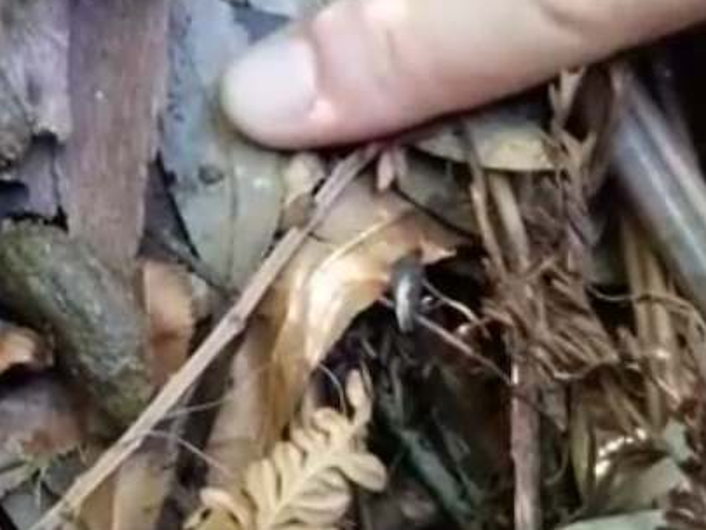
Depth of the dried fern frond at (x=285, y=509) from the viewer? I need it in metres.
Around 0.343 m.
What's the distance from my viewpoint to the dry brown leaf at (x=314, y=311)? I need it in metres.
Around 0.351 m.
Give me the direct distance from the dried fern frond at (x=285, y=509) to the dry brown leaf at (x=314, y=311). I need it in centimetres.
Around 2.1 cm.
